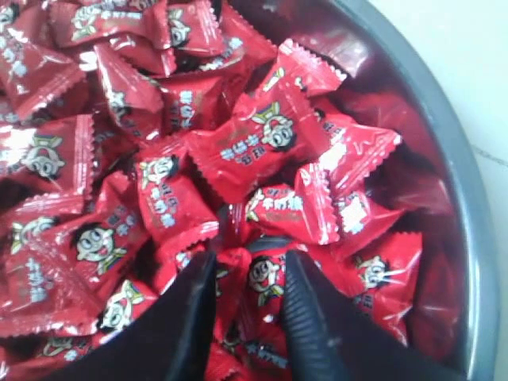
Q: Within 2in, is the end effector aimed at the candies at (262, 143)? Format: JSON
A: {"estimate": true}
